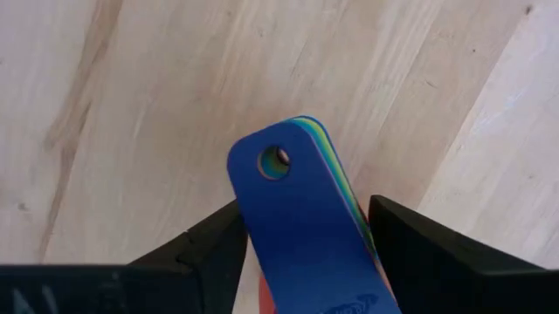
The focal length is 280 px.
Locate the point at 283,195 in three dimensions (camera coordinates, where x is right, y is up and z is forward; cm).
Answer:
(0.1, -1.1, 8.3)

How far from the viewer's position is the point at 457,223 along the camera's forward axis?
0.18 meters

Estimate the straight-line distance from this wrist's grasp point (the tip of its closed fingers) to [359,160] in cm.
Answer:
6.1

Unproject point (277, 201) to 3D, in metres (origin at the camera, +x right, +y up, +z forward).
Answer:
(-0.001, -0.013, 0.083)

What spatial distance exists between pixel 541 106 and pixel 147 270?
0.735ft

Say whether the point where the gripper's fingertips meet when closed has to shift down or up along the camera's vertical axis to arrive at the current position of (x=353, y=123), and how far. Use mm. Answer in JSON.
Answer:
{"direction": "up", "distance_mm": 37}

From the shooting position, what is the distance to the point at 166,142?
13.7 centimetres

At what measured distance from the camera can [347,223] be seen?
0.270ft

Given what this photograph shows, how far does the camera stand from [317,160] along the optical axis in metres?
0.08

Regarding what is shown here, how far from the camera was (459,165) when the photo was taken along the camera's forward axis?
169 millimetres

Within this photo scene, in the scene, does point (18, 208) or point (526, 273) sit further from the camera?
point (18, 208)

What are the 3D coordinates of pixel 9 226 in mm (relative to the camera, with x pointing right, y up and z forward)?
(-131, -33, 134)

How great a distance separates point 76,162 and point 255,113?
8.9 cm

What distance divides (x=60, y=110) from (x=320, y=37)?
12.6 centimetres

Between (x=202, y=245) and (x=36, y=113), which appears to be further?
(x=36, y=113)

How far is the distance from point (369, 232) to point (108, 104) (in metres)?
0.12

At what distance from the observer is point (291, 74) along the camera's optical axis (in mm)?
139

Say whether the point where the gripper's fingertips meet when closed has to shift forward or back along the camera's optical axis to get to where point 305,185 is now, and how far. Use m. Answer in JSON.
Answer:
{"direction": "back", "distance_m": 0.027}

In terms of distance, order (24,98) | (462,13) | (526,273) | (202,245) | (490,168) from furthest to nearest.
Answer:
(490,168) > (462,13) > (24,98) > (202,245) > (526,273)

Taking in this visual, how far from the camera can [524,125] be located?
0.556 ft

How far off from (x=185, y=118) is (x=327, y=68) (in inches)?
2.92

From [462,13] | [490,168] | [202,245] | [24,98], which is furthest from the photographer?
[490,168]

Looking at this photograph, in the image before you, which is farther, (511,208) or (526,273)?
(511,208)

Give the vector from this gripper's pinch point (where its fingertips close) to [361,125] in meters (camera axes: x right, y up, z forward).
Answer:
(0.033, 0.036, 0.043)

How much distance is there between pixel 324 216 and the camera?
3.25 inches

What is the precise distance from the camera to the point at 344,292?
3.37 inches

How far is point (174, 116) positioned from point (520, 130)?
0.20 meters
